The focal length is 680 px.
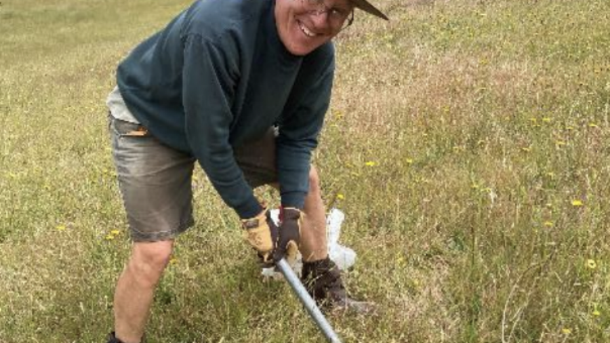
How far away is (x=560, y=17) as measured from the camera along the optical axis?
30.9ft

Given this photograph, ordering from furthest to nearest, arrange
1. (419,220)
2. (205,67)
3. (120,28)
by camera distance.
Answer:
(120,28) > (419,220) > (205,67)

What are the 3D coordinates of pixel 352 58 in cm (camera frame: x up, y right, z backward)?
(167, 70, -1008)

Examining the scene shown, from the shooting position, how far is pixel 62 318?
159 inches

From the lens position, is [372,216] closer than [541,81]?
Yes

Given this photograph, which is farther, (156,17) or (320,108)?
(156,17)

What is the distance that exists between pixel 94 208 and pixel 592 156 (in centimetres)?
390

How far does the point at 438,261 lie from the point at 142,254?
1811 millimetres

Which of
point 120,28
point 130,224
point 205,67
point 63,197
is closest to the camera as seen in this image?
point 205,67

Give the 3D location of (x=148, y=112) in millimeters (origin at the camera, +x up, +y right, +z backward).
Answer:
(300, -795, -3443)

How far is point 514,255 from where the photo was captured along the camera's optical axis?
3.80 meters

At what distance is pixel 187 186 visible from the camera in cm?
376

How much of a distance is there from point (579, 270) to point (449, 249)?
0.96 metres

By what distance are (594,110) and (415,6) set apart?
9.77m

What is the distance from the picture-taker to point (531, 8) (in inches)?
424

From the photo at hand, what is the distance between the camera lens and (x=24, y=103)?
1308 centimetres

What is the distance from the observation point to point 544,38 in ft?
27.6

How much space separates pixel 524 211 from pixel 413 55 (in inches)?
209

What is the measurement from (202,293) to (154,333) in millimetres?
385

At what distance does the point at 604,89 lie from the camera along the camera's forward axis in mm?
6160

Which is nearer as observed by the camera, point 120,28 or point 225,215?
point 225,215

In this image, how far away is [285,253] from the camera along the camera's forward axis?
356cm

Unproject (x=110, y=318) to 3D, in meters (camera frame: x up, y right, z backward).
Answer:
(-0.87, -1.16, -4.03)
